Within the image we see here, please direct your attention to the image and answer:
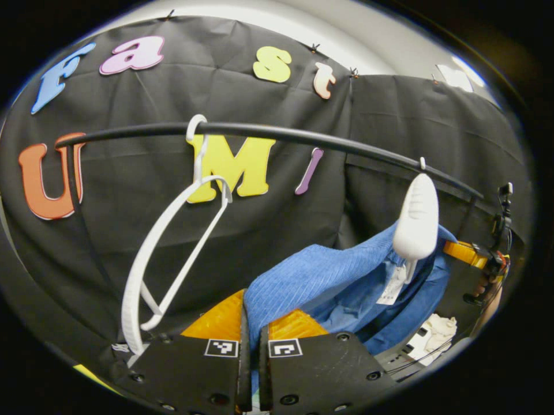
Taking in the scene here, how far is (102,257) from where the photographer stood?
1.221ft

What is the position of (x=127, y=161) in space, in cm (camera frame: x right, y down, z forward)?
(-41.0, -15.2, 37.2)

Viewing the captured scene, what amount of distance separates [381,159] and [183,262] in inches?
26.37

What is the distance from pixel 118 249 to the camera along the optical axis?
1.344ft

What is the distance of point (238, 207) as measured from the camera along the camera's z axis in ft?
2.13

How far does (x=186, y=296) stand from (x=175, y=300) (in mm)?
55

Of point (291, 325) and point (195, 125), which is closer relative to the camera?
point (291, 325)

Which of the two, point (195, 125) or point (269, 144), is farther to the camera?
point (269, 144)

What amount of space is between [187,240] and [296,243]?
1.834ft

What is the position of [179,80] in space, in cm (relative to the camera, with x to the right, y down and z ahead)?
(-28.1, -45.0, 37.4)

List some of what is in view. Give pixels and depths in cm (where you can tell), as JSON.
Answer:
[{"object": "empty hanger", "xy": [164, 253]}, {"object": "black metal clothes rail", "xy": [291, 135], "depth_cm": 17.6}, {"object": "blue ribbed garment", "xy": [314, 276]}]

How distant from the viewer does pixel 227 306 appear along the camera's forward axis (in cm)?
9.9

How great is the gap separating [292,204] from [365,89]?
0.89 metres

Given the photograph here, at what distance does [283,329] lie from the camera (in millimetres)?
78

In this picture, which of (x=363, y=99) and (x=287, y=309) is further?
(x=363, y=99)

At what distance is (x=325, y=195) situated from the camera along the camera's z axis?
0.93 meters

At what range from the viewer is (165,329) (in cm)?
63.1

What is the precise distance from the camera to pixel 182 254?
0.56m
